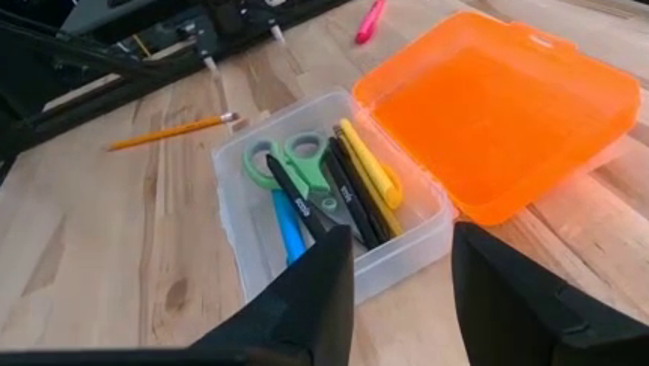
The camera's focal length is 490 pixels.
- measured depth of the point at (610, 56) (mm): 386
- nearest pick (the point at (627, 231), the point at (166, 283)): point at (627, 231)
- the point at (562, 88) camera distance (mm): 340
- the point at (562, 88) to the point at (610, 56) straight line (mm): 88
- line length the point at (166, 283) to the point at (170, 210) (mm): 95
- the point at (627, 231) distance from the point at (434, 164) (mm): 137
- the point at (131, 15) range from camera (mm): 993
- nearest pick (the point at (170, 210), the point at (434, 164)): point at (434, 164)
